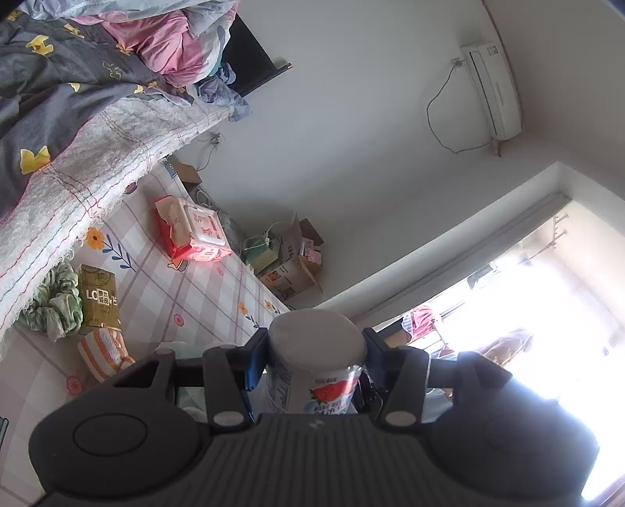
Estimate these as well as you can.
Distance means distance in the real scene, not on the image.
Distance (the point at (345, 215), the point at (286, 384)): 7.2 feet.
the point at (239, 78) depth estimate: 4.9 feet.
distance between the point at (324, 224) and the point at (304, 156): 1.9 feet.
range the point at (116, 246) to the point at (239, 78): 5.3 feet.
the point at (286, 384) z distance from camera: 0.4 feet.
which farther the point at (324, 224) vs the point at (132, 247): The point at (324, 224).
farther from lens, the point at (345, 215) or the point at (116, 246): The point at (345, 215).
